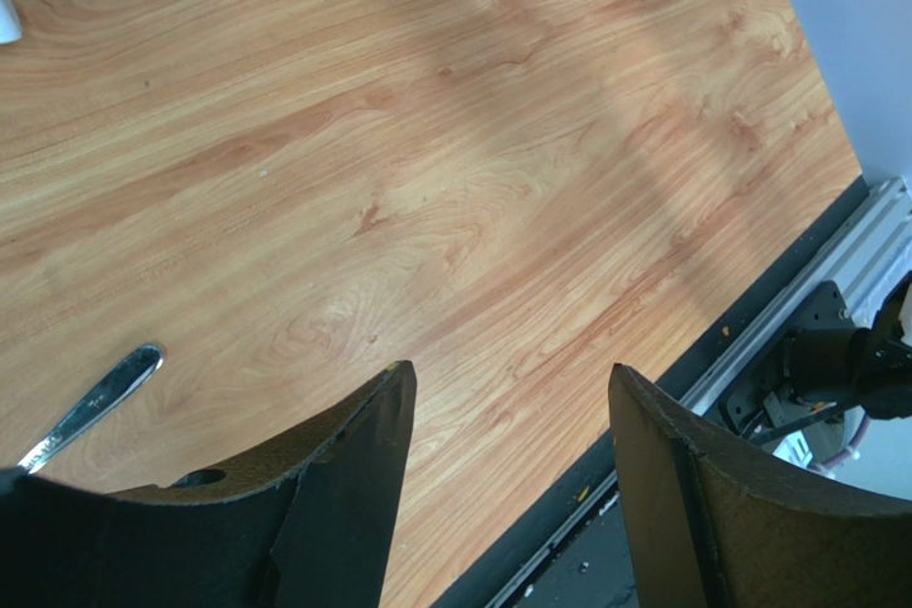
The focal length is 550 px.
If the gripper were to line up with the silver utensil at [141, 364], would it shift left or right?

Left.

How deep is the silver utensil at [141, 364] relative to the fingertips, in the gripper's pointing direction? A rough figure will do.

6 cm.

